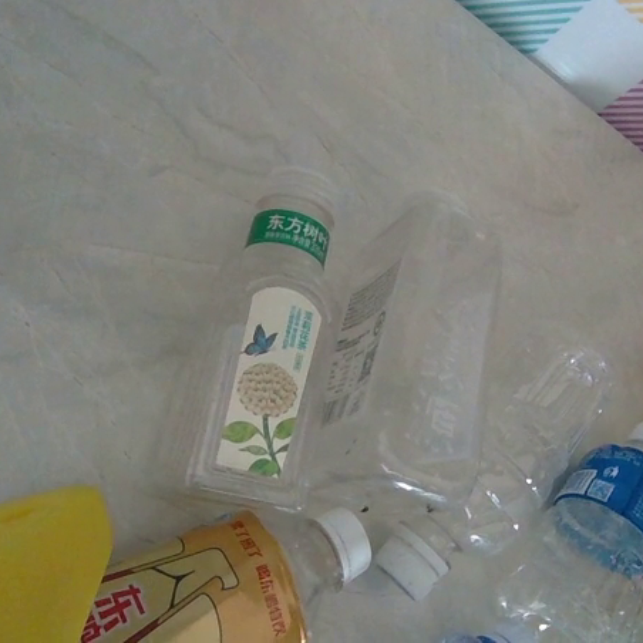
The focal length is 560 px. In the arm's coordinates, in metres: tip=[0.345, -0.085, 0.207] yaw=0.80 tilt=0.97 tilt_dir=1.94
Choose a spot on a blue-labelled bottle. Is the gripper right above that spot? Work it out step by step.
Blue-labelled bottle: at (616, 494)
Spot straight below the gripper: (160, 528)
Gap right in the image ≈ 0.227 m
Gap up in the image ≈ 0.016 m
Image right, in the arm's axes = (cos(yaw), sin(yaw)) = (cos(0.80), sin(0.80)) = (0.697, 0.717)
Image up, in the arm's axes = (-sin(yaw), cos(yaw)) = (-0.717, 0.697)
Move = gap right × image right + gap up × image up = 0.227 × (0.697, 0.717) + 0.016 × (-0.717, 0.697) = (0.147, 0.174) m
New position = tip + move = (0.345, -0.085) + (0.147, 0.174) = (0.492, 0.089) m
Distance to move = √(0.147² + 0.174²) = 0.228 m
Lined up (within 0.02 m)? 0.228 ≥ 0.02, so no
